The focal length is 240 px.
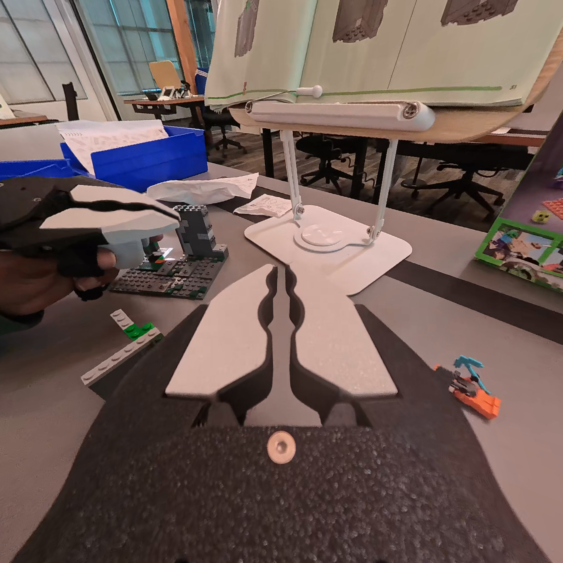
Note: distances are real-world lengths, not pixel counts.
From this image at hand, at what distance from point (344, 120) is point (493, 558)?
281 mm

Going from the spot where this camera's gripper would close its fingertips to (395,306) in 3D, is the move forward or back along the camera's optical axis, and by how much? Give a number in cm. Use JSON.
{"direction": "forward", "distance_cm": 11.6}

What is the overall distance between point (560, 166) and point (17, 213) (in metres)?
0.474

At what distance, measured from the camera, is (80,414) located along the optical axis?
0.189 meters

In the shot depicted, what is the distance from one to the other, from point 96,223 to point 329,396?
210 millimetres

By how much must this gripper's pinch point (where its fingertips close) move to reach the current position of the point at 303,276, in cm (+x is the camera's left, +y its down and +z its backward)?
(-1.0, 0.6, 3.1)

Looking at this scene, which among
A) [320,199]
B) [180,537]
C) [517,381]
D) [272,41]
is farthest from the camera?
[320,199]

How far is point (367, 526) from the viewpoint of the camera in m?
0.040

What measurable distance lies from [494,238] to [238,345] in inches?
13.84

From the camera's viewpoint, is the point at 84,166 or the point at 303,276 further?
the point at 84,166

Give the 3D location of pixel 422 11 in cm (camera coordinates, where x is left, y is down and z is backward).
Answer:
(-11.1, -21.3, -18.6)

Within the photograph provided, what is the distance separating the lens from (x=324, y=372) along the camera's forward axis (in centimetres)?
6.9

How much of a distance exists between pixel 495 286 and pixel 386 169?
188 millimetres

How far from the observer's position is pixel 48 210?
192 mm

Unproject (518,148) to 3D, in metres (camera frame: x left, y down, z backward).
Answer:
(-1.137, -0.638, -1.134)

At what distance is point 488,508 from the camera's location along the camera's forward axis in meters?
0.045

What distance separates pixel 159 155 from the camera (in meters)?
0.571

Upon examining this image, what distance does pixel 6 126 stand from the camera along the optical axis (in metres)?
1.919

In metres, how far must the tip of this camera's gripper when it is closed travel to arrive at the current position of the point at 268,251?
0.208

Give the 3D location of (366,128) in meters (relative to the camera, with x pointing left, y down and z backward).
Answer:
(-0.083, -0.150, -0.231)

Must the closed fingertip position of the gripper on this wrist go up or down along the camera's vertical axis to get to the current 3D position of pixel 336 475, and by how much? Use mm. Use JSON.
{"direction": "down", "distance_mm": 46}

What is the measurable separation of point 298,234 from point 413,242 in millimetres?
175

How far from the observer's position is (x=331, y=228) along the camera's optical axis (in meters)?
0.378

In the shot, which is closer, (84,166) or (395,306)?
(395,306)

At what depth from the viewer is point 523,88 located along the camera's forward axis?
0.526ft

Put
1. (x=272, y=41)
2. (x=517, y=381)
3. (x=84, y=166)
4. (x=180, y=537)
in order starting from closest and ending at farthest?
(x=180, y=537) < (x=517, y=381) < (x=272, y=41) < (x=84, y=166)
